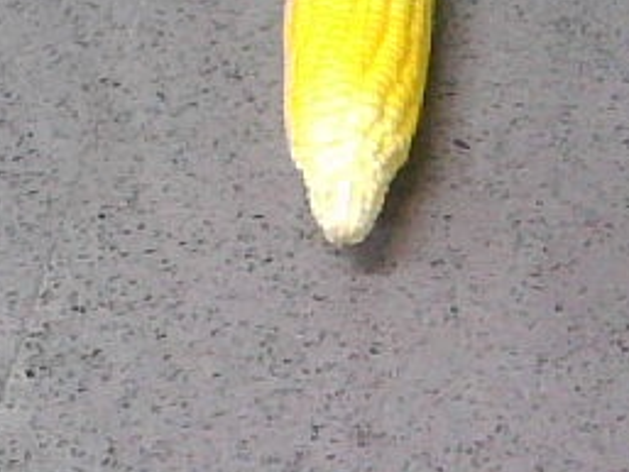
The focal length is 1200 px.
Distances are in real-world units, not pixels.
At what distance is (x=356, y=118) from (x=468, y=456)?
103mm

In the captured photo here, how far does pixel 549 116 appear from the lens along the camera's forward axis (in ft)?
1.31

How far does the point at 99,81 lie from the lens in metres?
0.43

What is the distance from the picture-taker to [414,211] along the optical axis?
375 mm

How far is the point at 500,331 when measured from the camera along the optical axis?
341 millimetres

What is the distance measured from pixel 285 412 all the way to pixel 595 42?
184mm

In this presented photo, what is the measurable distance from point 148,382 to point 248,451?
3.7cm

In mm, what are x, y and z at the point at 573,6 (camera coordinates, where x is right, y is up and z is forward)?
(95, 84, 437)

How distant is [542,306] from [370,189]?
0.198 ft

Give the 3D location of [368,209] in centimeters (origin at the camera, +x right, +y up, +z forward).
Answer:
(1.5, 0.8, 34.3)

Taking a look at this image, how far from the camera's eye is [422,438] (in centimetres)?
32.0

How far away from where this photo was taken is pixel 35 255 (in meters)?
0.38

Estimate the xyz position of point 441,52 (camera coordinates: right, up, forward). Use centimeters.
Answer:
(4.5, 6.5, 42.4)

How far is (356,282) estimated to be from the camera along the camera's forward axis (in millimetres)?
358

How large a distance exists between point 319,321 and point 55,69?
0.15m

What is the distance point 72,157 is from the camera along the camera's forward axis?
40.3cm

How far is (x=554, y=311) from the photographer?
34.5 centimetres
